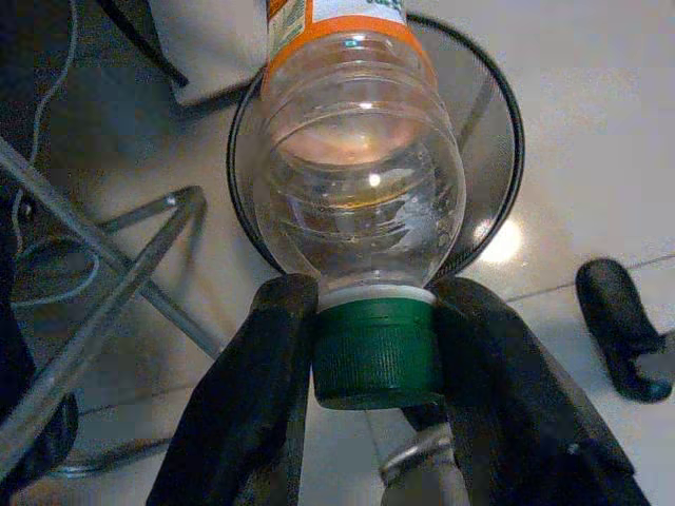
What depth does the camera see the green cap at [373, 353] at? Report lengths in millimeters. 80
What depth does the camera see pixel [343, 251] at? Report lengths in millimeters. 117
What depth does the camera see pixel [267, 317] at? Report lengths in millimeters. 75
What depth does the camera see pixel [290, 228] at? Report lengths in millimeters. 125
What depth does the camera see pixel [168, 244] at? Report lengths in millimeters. 448
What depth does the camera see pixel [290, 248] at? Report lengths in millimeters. 127
